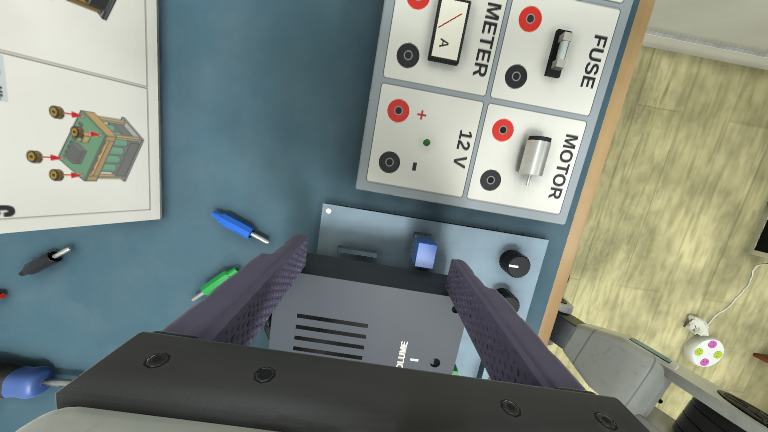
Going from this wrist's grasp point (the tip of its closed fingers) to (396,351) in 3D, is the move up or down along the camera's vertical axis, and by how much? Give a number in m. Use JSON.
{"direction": "down", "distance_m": 0.067}

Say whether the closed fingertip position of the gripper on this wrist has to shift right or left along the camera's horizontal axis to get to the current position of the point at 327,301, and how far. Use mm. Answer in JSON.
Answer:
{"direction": "left", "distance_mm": 36}

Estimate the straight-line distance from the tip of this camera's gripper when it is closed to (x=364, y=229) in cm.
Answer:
5.2

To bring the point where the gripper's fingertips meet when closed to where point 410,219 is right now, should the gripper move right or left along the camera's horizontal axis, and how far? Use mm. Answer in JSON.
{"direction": "right", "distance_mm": 28}

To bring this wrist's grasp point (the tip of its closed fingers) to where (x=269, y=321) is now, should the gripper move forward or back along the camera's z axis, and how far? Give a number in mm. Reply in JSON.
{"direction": "forward", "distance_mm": 60}

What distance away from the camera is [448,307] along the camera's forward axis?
0.651 feet

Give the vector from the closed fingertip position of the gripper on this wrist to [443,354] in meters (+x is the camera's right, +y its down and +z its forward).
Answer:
(0.049, 0.069, 0.000)

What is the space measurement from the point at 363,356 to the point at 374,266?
68 millimetres

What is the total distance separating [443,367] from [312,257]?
13.2 centimetres

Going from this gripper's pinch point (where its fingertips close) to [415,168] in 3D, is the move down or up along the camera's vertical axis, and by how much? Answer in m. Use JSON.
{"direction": "up", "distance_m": 0.071}

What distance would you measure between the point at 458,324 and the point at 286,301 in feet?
0.413

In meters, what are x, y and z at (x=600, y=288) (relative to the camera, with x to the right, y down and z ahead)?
(0.898, 0.301, 1.136)

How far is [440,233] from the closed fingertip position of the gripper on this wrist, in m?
0.075

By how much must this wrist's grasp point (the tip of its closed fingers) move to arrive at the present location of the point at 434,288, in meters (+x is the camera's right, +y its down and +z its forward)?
(0.042, 0.020, 0.000)

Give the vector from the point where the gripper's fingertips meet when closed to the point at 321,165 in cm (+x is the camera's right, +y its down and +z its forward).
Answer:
(-5.2, -8.0, 3.9)

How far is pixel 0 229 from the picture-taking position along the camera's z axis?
17.3 cm

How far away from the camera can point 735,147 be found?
1.032m

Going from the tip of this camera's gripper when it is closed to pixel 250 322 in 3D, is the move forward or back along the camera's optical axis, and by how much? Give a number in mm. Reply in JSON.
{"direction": "back", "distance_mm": 93}

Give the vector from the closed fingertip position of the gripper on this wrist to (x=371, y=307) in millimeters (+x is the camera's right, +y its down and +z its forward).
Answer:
(-5, 32, -7)

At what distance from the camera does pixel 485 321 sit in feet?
0.447
